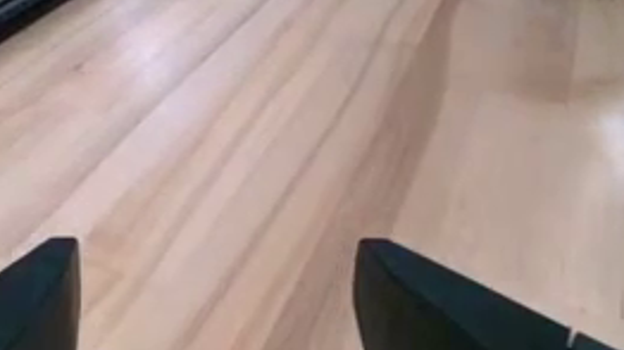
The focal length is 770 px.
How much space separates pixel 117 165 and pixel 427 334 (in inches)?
12.02

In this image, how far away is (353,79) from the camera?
47.8 centimetres

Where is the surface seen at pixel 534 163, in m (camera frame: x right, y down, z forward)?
(0.108, -0.006, 0.417)

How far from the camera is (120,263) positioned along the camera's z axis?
314mm

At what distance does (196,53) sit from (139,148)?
0.121 meters

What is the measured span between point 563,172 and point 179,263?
20.1 centimetres

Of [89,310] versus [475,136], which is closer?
[89,310]

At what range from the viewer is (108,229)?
1.085 ft

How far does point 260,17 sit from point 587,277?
0.293m

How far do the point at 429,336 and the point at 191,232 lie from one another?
10.12 inches

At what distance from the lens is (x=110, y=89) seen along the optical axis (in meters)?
0.441

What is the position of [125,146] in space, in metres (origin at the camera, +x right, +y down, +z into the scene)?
(-0.097, -0.015, 0.389)

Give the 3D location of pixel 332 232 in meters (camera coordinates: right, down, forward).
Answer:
(0.007, 0.025, 0.349)

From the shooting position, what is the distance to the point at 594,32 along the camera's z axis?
57.1 cm

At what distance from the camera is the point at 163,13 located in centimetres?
54.3

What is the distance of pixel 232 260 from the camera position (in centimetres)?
32.5

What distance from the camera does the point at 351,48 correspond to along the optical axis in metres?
0.515

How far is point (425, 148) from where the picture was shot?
0.418 metres

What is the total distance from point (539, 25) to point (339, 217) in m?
0.286
